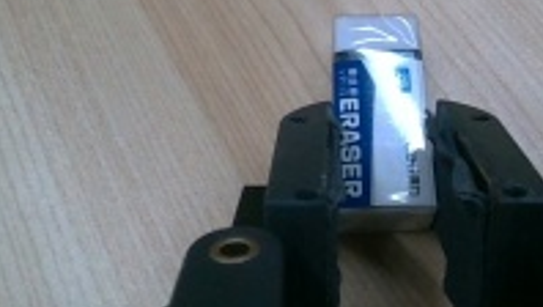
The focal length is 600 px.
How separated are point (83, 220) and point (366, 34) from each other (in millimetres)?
64

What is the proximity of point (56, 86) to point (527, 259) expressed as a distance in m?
0.105

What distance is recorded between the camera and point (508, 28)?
0.127 m

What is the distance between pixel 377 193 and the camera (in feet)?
0.275

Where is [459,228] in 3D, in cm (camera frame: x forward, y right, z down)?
(7.5, 2.4, 1.0)

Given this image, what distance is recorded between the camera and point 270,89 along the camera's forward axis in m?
0.127

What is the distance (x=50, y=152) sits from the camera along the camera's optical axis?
12.7 cm

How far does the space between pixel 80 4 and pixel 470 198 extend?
0.110 metres

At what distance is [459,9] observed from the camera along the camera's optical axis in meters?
0.131

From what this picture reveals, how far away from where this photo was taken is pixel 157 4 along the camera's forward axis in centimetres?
14.2

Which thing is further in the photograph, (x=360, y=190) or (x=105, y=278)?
(x=105, y=278)

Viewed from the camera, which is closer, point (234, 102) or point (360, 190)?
point (360, 190)

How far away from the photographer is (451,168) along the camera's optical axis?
0.255ft

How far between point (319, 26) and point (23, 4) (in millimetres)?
72

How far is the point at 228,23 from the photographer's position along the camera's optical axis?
0.137 m

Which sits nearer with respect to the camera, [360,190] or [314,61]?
[360,190]

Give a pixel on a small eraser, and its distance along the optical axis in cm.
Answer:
(379,132), 8.7 cm

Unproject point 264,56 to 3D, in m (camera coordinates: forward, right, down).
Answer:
(0.132, -0.001, -0.022)
